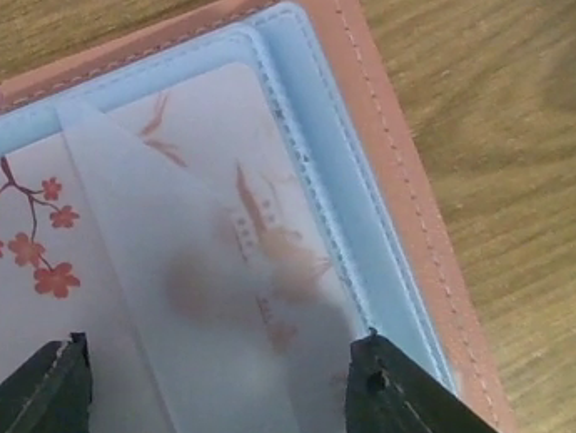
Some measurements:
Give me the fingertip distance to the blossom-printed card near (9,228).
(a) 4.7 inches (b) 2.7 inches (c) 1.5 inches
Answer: (c)
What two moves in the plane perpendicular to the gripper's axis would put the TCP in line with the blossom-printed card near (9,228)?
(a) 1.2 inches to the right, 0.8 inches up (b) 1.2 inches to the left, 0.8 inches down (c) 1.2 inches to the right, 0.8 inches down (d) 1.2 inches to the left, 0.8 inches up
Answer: (d)
